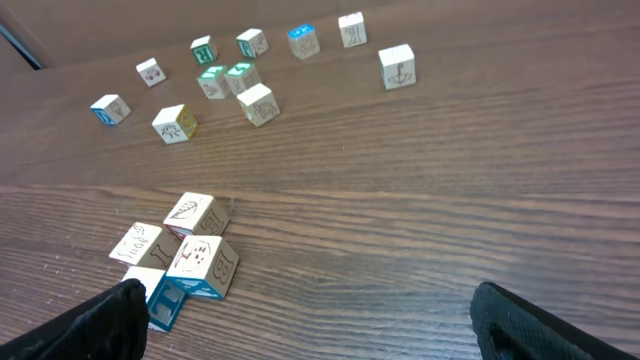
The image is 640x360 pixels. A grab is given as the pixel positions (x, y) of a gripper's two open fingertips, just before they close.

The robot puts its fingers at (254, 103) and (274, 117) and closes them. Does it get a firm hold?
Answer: Yes

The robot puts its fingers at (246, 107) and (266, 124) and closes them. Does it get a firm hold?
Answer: Yes

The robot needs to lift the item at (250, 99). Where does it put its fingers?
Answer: [[241, 124], [281, 99]]

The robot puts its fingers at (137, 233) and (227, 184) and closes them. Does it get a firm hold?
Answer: No

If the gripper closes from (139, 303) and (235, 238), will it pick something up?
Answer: Yes

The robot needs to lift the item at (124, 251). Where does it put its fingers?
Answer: [[138, 294], [228, 238]]

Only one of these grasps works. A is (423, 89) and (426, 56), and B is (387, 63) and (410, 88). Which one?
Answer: B

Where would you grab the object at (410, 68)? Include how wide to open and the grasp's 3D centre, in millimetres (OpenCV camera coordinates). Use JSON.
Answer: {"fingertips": [[372, 81], [424, 68]], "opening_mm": 53, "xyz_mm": [83, -106, 332]}

